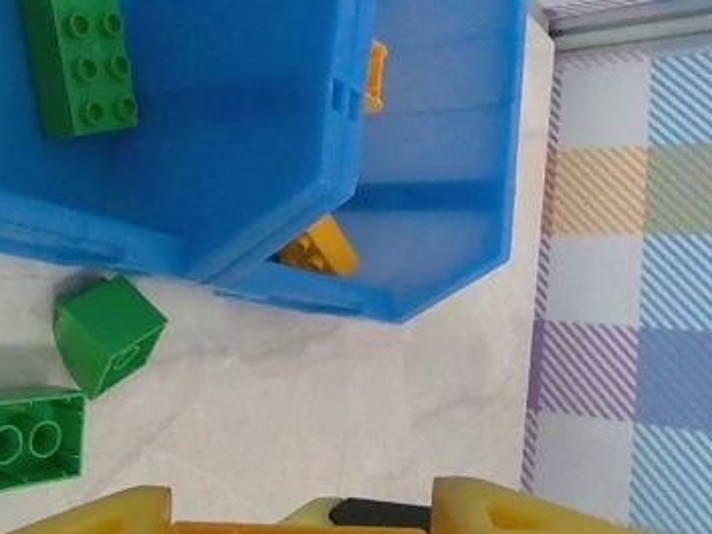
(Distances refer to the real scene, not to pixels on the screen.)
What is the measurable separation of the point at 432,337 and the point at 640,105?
38.0cm

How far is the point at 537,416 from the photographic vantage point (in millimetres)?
792

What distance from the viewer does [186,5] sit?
12.08 inches

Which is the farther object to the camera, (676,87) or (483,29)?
(676,87)

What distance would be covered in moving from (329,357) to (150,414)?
140 mm

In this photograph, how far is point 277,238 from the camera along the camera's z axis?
28.4 centimetres

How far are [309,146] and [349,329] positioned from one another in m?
0.231

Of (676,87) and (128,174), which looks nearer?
(128,174)

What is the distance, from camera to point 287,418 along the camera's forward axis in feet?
1.419

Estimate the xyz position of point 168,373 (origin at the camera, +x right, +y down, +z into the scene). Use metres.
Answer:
(-0.085, 0.048, 0.357)

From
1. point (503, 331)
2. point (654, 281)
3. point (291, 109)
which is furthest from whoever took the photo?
point (654, 281)

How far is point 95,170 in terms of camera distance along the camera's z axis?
1.026 feet

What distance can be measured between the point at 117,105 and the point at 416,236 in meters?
0.177

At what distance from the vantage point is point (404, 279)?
41.4 centimetres

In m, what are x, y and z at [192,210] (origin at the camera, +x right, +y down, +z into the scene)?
(-0.060, -0.021, 0.287)

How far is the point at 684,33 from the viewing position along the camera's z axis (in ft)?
2.488

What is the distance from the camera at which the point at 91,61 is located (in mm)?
284

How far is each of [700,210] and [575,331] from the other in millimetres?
160

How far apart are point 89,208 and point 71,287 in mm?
32

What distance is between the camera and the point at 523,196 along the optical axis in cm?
71.6

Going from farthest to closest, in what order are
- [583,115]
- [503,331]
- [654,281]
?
[583,115] → [654,281] → [503,331]

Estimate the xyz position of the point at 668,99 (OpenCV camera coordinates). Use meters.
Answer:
(0.301, -0.163, 0.782)
